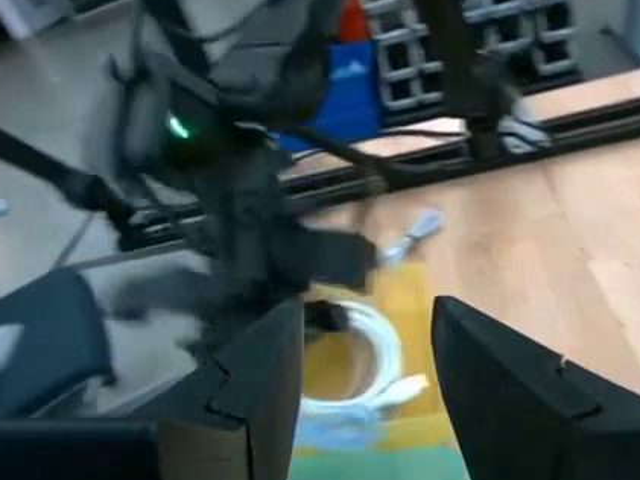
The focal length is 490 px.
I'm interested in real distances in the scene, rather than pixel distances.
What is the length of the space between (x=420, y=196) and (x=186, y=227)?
1.328ft

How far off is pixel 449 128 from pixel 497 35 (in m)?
1.61

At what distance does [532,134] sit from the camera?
0.71m

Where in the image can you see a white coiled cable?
[353,342]

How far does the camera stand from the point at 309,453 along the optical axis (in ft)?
1.48

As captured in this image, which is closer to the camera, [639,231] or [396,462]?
[396,462]

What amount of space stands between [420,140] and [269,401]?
0.81 m

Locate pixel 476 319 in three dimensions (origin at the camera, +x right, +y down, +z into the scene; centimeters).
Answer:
(2.9, 1.5, 9.1)

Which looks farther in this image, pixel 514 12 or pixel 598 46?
pixel 598 46

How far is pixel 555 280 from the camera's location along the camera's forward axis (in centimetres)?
55.4

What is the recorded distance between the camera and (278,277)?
1.004ft

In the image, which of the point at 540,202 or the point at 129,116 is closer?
the point at 129,116

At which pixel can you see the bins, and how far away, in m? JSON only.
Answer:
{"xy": [353, 99], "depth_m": 2.308}

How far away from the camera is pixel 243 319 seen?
0.29m

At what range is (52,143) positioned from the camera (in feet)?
11.94

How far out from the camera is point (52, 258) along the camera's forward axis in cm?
258.3

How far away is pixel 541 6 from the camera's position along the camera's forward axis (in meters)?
2.04

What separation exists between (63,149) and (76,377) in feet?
9.61

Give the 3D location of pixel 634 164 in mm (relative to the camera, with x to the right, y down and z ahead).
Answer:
(422, -101, 650)
